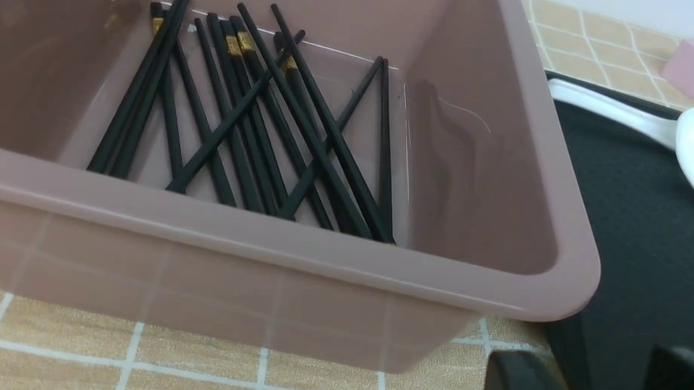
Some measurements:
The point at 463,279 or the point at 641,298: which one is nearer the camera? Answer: point at 463,279
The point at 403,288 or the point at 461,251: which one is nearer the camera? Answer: point at 403,288
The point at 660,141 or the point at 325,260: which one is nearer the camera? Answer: point at 325,260
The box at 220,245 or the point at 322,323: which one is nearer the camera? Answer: box at 220,245
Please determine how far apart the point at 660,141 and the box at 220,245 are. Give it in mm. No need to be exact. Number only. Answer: 377
